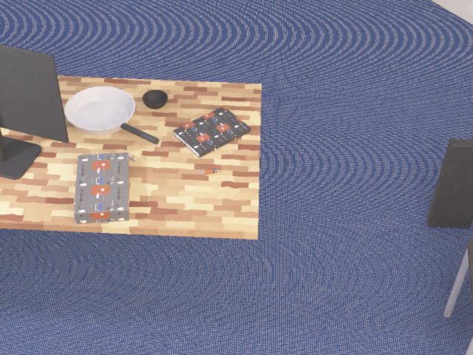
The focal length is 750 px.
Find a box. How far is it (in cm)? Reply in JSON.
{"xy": [102, 188], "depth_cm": 227.8}
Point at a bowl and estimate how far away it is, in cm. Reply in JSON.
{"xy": [155, 99], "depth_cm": 266.0}
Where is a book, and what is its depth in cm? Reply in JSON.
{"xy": [211, 132], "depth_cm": 252.2}
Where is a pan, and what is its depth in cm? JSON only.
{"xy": [103, 112], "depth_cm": 260.6}
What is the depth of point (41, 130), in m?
2.29
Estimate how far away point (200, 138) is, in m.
2.50
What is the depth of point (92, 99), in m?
2.65
